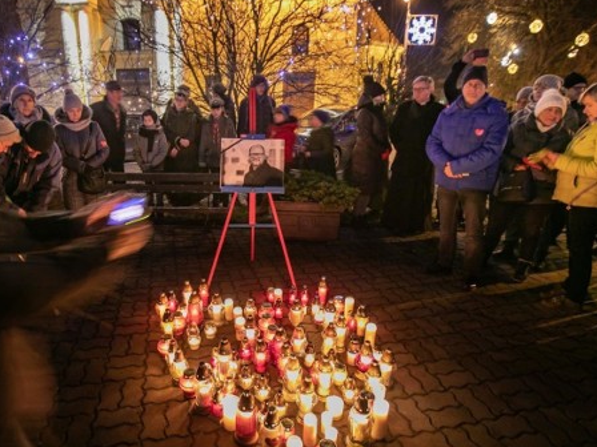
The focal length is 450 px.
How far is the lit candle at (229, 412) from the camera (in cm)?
314.1
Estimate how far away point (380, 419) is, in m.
3.047
